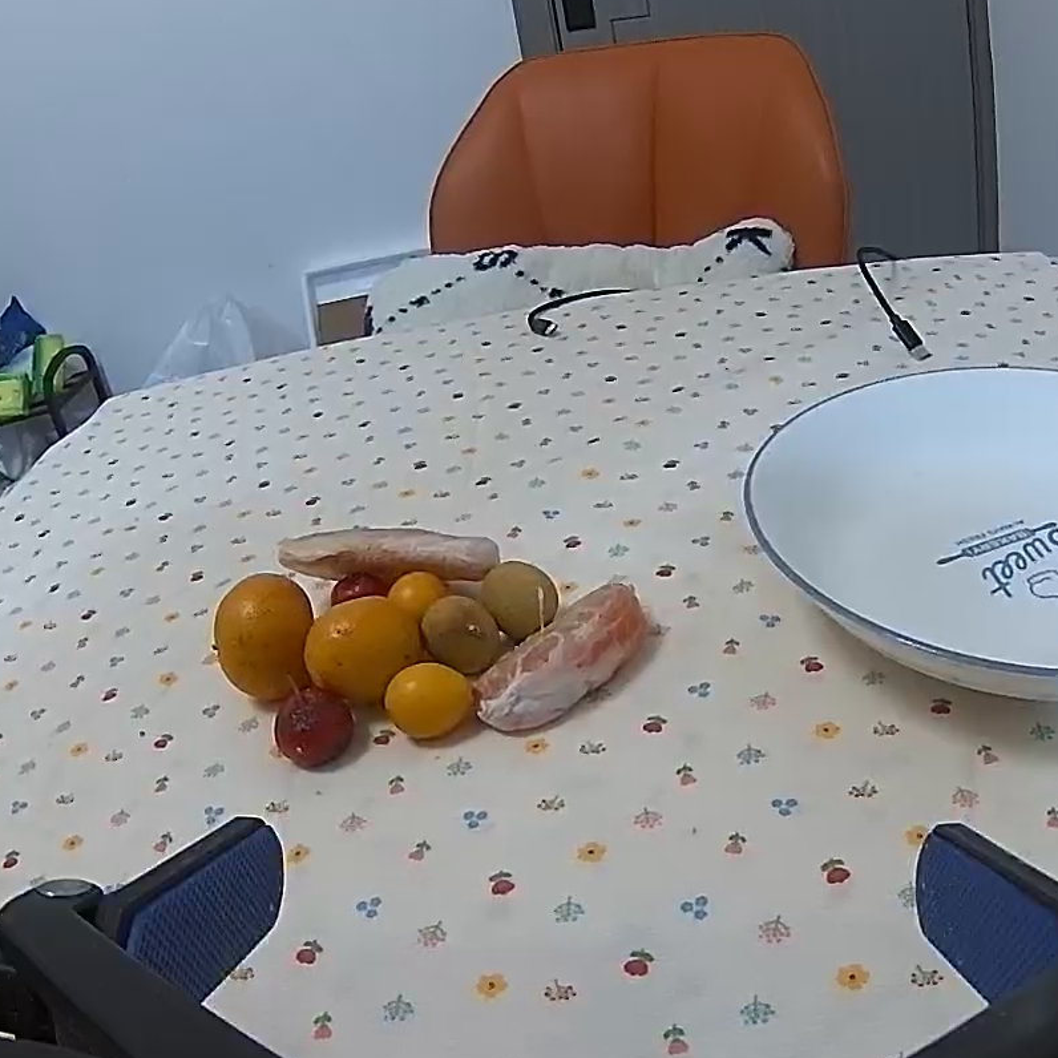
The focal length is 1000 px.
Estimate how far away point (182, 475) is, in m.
0.542
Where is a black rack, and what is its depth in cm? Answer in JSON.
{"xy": [60, 388], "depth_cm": 177.7}
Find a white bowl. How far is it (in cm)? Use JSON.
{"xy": [1028, 533], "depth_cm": 35.2}
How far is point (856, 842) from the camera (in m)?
0.256
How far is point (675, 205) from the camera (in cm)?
104.8
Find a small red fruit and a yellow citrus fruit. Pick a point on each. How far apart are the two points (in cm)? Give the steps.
Small red fruit: at (311, 731), depth ≈ 30.8 cm
Yellow citrus fruit: at (363, 641), depth ≈ 32.0 cm
Offset in the image plane ≈ 3.2 cm
Depth offset = 32.0 − 30.8 = 1.2 cm
Distance = √(offset in the image plane² + depth offset²) = √(3.2² + 1.2²) = 3.4 cm
